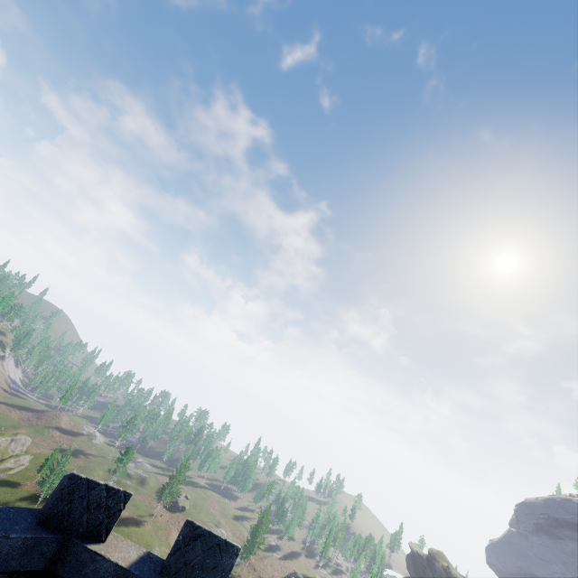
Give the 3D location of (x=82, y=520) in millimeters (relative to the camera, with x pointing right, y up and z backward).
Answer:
(-4248, -4769, -5949)

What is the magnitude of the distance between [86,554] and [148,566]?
1267 millimetres

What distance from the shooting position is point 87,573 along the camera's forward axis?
220 inches

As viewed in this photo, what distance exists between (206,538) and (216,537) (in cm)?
21

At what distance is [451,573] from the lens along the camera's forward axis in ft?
250

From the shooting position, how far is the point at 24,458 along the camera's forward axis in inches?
2484

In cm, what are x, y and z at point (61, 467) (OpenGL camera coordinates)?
(-4379, -3439, -5572)

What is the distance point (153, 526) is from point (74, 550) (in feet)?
276

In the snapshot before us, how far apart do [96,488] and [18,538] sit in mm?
1242

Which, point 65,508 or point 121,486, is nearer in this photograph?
point 65,508

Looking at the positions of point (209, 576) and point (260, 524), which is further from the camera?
point (260, 524)

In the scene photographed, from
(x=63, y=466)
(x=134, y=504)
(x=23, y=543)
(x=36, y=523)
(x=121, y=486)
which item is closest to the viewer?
(x=23, y=543)

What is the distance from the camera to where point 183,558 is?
6129mm

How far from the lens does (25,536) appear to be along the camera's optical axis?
5.25 metres

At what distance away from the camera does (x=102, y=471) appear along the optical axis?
7938 cm

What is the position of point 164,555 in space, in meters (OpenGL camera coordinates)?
(-25.55, -54.92, -59.47)

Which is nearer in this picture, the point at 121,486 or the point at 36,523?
the point at 36,523

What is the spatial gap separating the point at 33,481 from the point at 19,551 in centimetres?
8057

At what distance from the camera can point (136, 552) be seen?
6312mm

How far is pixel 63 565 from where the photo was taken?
18.3 feet

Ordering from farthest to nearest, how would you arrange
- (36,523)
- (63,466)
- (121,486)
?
1. (121,486)
2. (63,466)
3. (36,523)

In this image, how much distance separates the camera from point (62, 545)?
568cm

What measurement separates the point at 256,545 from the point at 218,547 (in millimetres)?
84297
